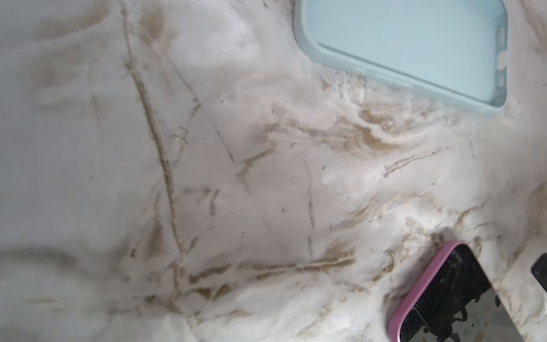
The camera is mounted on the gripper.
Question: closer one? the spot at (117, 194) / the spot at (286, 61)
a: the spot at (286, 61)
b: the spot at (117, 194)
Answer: b: the spot at (117, 194)

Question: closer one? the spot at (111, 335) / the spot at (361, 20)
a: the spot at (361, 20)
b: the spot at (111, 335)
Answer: b: the spot at (111, 335)

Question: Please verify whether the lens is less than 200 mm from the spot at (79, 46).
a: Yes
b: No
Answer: a: Yes

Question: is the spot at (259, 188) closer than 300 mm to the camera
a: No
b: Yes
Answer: b: Yes

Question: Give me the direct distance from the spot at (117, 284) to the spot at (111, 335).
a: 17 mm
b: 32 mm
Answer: a: 17 mm

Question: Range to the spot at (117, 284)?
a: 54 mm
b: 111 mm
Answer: b: 111 mm

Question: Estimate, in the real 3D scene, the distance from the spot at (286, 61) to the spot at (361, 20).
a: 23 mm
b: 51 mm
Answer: b: 51 mm

